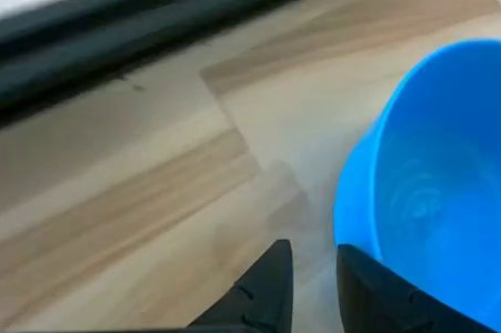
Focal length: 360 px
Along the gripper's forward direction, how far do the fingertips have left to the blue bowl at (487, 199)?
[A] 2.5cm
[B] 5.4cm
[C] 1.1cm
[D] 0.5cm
[B]

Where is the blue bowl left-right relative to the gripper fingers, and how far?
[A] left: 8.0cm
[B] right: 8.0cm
[B]

